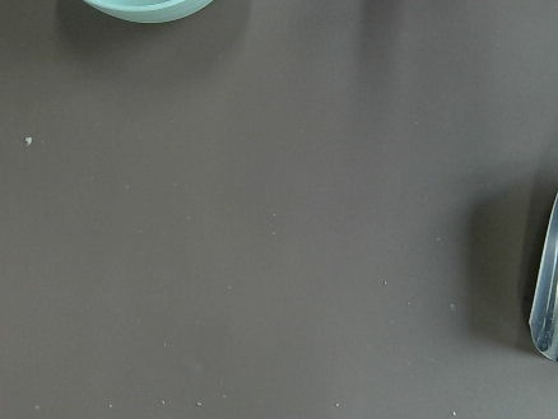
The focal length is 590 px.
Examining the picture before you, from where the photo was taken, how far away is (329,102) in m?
0.39

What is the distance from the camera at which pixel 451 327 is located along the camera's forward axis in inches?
14.16

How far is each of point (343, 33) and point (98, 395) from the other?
282mm

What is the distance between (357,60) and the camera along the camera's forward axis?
15.44 inches

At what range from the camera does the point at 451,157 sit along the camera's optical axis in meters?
0.38

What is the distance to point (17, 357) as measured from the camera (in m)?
0.38

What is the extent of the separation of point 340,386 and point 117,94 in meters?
0.24

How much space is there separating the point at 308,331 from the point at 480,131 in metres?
0.17

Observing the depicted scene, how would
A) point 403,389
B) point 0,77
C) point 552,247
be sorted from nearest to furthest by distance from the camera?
point 552,247
point 403,389
point 0,77

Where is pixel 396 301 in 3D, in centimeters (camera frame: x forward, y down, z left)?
(36.5, 5.7, -7.4)

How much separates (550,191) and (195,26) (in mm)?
260

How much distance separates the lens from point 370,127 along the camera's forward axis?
384 mm

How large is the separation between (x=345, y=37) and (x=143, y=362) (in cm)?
25.0

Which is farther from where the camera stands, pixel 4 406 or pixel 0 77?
pixel 0 77

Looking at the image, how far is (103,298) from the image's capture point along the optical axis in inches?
15.06

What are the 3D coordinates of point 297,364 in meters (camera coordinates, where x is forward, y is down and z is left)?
(0.365, 0.096, -0.012)

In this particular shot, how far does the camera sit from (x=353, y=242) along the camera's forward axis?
37.4 centimetres

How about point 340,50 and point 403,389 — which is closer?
point 403,389

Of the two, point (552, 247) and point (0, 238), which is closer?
point (552, 247)

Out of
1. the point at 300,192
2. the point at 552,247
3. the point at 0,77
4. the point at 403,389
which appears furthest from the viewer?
the point at 0,77

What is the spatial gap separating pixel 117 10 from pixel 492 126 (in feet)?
0.80

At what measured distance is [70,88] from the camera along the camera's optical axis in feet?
1.34

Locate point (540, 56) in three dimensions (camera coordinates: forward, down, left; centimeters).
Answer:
(38.1, -10.1, -17.3)
